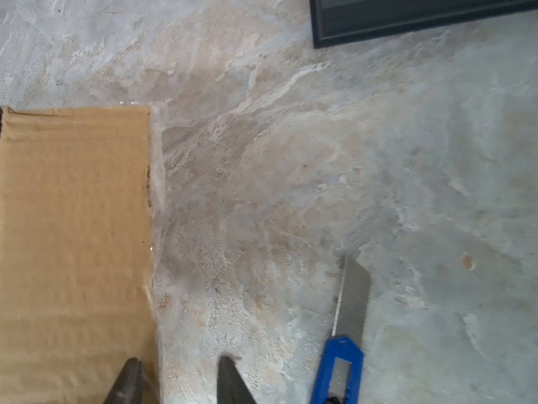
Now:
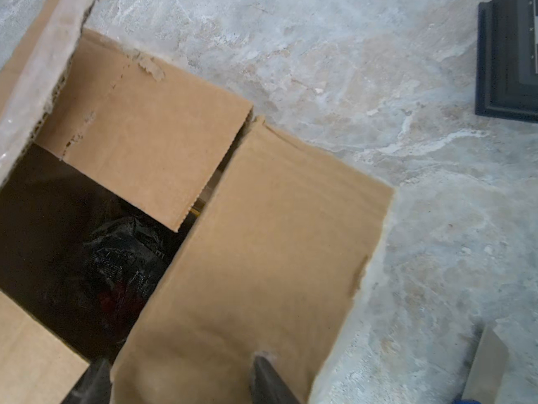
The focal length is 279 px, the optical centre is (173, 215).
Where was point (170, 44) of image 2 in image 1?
[39, 71]
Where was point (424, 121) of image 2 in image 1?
[267, 71]
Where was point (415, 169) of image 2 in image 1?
[265, 121]
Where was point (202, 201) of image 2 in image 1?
moved
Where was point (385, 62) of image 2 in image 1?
[226, 25]
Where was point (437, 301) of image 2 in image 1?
[301, 245]
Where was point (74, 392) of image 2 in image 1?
on the gripper
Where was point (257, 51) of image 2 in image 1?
[112, 53]
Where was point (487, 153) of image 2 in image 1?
[329, 83]
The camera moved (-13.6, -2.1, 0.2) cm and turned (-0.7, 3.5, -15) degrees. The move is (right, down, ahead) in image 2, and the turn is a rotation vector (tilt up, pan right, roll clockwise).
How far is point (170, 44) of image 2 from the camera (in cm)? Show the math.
Same point in image 1: (39, 71)
Lens distortion: small, but non-square pixels can throw off triangulation
Estimated depth ≈ 33.5 cm
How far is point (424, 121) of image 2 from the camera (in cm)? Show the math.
Same point in image 1: (267, 71)
Lens distortion: small, but non-square pixels can throw off triangulation
Estimated depth ≈ 26.6 cm
